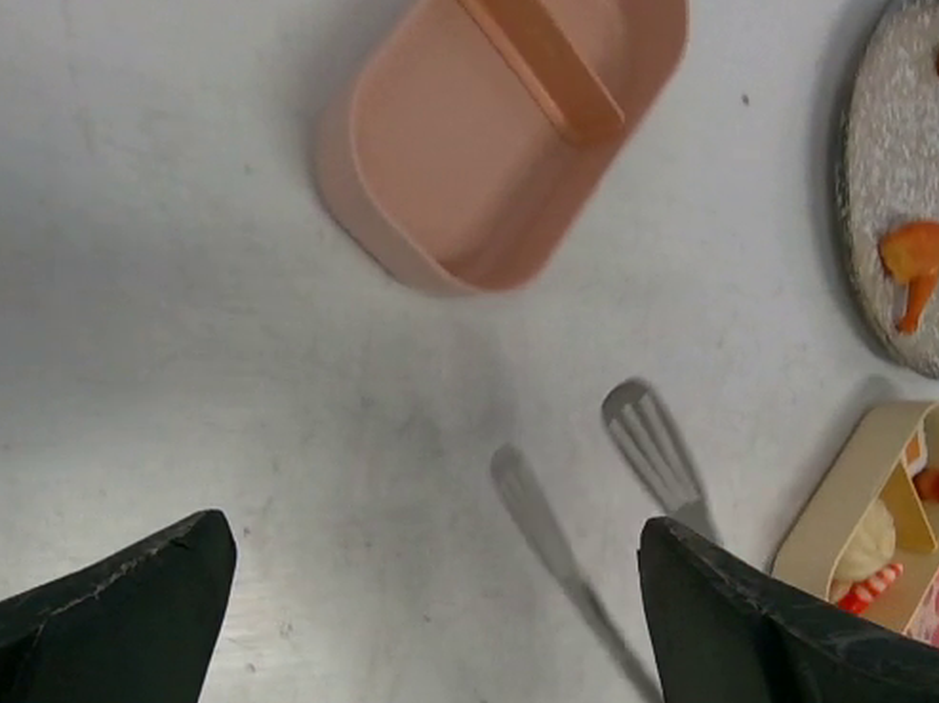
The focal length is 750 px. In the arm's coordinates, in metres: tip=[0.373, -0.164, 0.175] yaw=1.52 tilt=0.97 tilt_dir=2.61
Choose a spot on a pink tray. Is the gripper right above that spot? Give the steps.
Pink tray: at (479, 128)
Going straight down, the gripper lands at: (209, 471)
Error right in the picture: about 0.116 m
Error up in the picture: about 0.146 m
Picture right, in the arm's axes = (cos(yaw), sin(yaw)) = (cos(1.52), sin(1.52)) = (0.051, 0.999)
Picture up, in the arm's axes = (-sin(yaw), cos(yaw)) = (-0.999, 0.051)
Move = error right * picture right + error up * picture up = 0.116 * (0.051, 0.999) + 0.146 * (-0.999, 0.051) = (-0.140, 0.123) m
New position = tip + move = (0.373, -0.164) + (-0.140, 0.123) = (0.233, -0.041) m
Distance to move = sqrt((-0.140)^2 + 0.123^2) = 0.186 m
Lined up (within 0.02 m)? 0.186 >= 0.02, so no
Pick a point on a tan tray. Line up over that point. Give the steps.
Tan tray: at (863, 475)
Going straight down, the gripper lands at: (209, 471)
Error right in the picture: about 0.391 m
Error up in the picture: about -0.019 m
Picture right, in the arm's axes = (cos(yaw), sin(yaw)) = (cos(1.52), sin(1.52)) = (0.051, 0.999)
Picture up, in the arm's axes = (-sin(yaw), cos(yaw)) = (-0.999, 0.051)
Move = error right * picture right + error up * picture up = 0.391 * (0.051, 0.999) + (-0.019) * (-0.999, 0.051) = (0.039, 0.390) m
New position = tip + move = (0.373, -0.164) + (0.039, 0.390) = (0.412, 0.226) m
Distance to move = sqrt(0.039^2 + 0.390^2) = 0.392 m
Lined up to begin with (within 0.02 m)? 0.392 >= 0.02, so no
